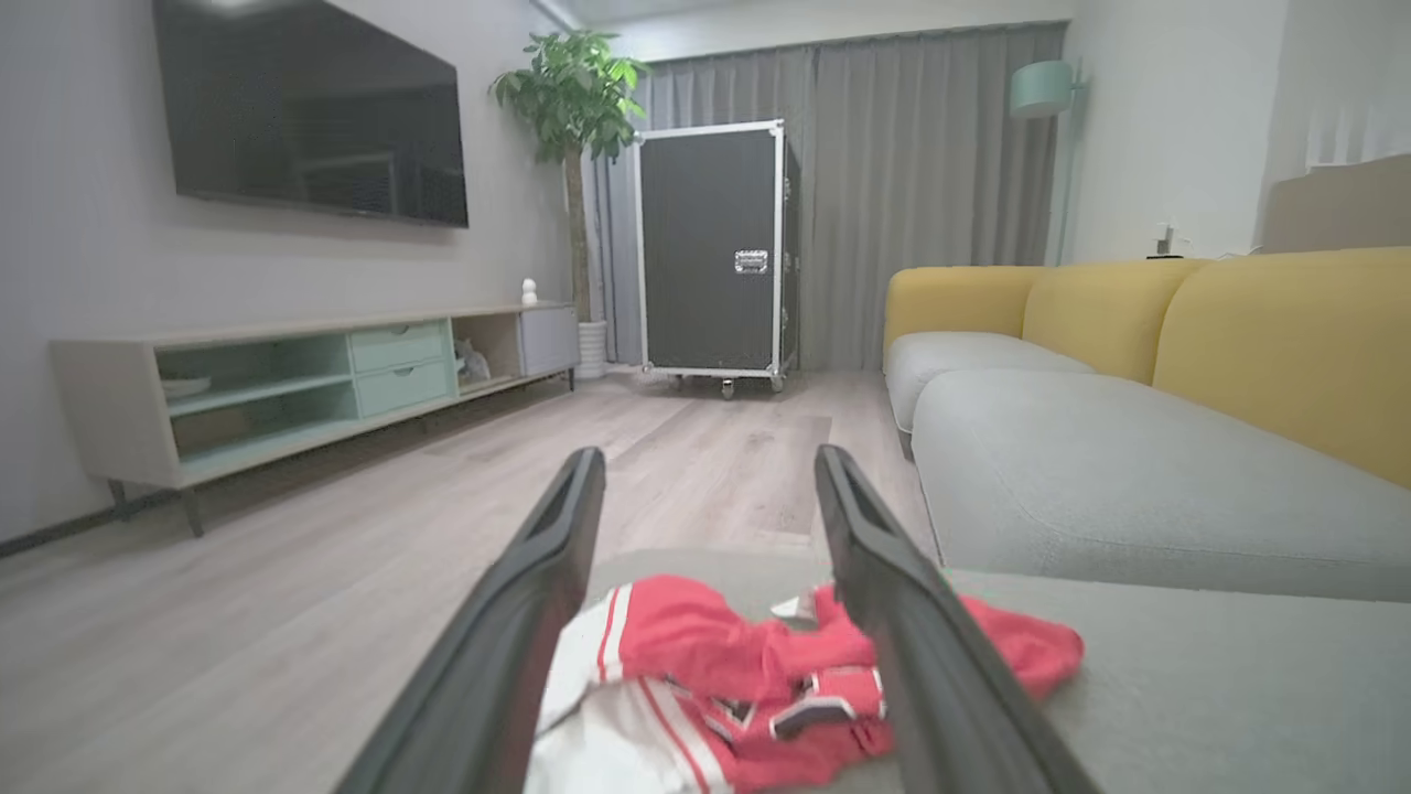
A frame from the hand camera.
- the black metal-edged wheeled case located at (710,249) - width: 0.7 m
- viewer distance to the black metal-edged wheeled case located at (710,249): 2.6 m
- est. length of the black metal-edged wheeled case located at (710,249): 1.2 m
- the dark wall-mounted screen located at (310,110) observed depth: 1.7 m
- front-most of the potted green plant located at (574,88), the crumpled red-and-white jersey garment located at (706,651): the crumpled red-and-white jersey garment
